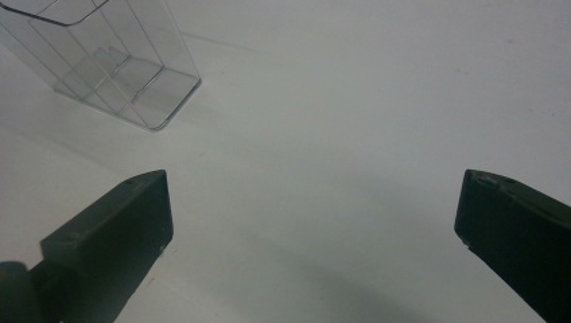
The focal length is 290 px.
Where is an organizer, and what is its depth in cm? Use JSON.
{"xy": [104, 46], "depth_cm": 15.8}
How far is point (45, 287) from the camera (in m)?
0.052
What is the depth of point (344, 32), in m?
0.245
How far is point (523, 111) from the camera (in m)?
0.185
